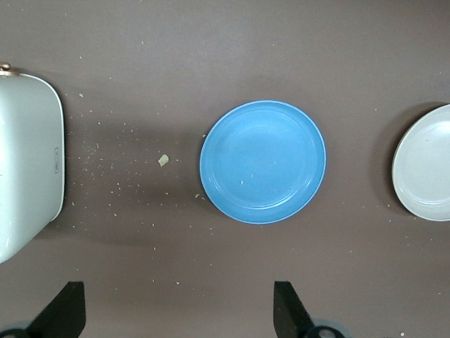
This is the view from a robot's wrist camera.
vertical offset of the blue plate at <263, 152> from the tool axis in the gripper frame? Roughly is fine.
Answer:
Move the gripper 0.05 m up.
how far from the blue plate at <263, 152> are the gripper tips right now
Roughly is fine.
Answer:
I estimate 0.38 m.
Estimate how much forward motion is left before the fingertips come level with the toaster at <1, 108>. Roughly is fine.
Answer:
Around 0.18 m to go.
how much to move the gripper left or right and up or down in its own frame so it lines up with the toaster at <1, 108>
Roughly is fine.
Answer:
Go 0.20 m to the left and 0.11 m up.
